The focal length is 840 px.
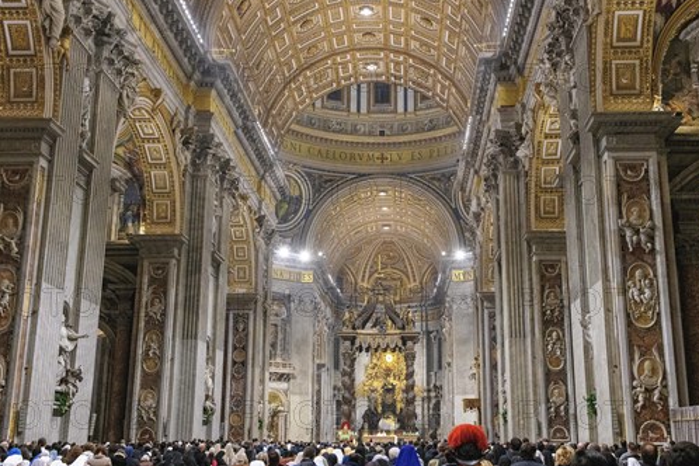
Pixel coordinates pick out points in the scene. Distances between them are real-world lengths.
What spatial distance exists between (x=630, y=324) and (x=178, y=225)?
37.8 feet

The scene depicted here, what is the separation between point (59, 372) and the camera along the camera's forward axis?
1274 centimetres

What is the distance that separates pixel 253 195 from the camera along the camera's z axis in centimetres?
2738

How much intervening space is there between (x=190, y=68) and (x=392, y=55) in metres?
12.1

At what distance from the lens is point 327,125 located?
41.1 meters

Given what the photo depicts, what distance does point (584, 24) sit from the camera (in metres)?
12.4

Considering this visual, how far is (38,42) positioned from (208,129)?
8251 millimetres

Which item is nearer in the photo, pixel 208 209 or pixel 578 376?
pixel 578 376

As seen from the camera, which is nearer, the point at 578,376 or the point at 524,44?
the point at 578,376

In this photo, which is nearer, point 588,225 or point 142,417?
point 588,225

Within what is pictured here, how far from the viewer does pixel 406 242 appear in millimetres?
53231

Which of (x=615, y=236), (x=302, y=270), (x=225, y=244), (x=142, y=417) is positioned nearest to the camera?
(x=615, y=236)

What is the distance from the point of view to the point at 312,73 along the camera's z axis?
30839 millimetres

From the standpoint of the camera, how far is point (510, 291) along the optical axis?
19.5m

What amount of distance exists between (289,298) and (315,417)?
6795 mm

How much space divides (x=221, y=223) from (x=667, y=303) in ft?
46.1

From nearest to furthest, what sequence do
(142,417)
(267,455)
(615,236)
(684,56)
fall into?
(267,455) → (615,236) → (684,56) → (142,417)

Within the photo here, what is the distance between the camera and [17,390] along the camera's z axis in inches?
454

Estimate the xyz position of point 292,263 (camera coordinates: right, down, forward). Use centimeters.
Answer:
(-288, 153, 4261)

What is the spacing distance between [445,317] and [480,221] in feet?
66.0

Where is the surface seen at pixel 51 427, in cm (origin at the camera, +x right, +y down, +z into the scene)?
(-433, 282, 1232)

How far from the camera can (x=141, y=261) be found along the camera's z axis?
63.6ft

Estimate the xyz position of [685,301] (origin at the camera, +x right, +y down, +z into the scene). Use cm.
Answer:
(559, 113, 1377)
